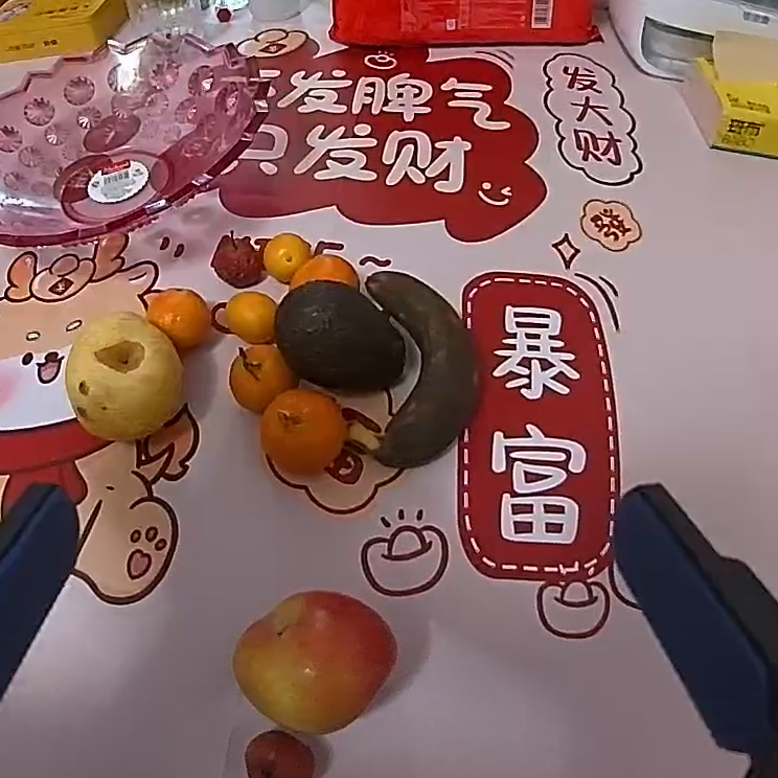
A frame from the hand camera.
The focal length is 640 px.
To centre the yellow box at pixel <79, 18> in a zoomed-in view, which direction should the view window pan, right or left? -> left
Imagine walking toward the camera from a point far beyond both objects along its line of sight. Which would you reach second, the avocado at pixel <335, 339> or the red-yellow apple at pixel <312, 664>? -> the red-yellow apple
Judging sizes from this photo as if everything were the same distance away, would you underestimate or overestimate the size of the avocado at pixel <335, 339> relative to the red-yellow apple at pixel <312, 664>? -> underestimate
